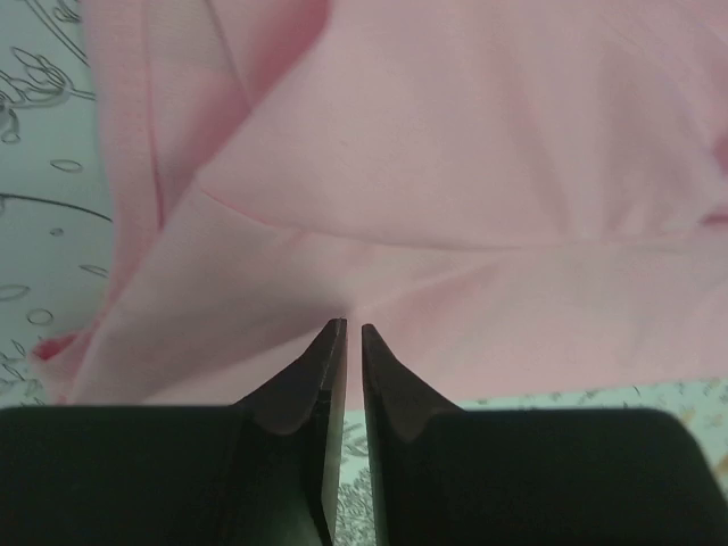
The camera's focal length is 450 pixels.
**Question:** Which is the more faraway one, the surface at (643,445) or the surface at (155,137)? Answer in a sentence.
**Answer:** Of the surface at (643,445) and the surface at (155,137), the more distant from the viewpoint is the surface at (155,137).

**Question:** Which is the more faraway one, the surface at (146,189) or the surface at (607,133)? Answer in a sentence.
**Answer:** Of the surface at (146,189) and the surface at (607,133), the more distant from the viewpoint is the surface at (607,133).

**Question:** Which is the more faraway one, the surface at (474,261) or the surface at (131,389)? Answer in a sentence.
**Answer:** Of the surface at (474,261) and the surface at (131,389), the more distant from the viewpoint is the surface at (474,261).

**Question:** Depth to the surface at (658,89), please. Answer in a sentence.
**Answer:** Looking through the camera, the surface at (658,89) is about 15.0 cm away.

